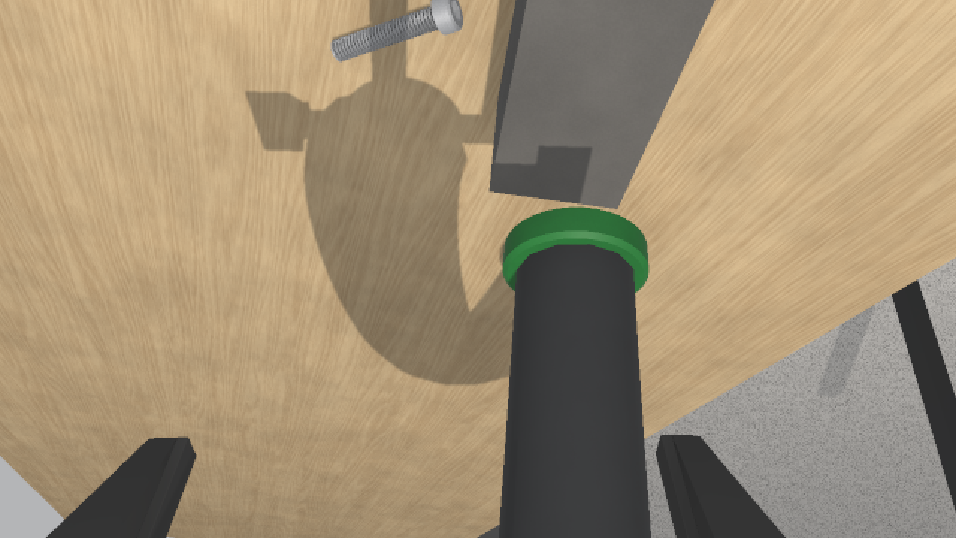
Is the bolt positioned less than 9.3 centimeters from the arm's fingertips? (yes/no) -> no
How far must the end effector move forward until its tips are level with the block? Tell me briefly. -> Around 14.4 centimeters forward.
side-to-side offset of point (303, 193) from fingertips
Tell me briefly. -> About 9.1 centimeters to the left.
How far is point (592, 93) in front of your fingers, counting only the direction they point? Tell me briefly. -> Around 14.4 centimeters forward.
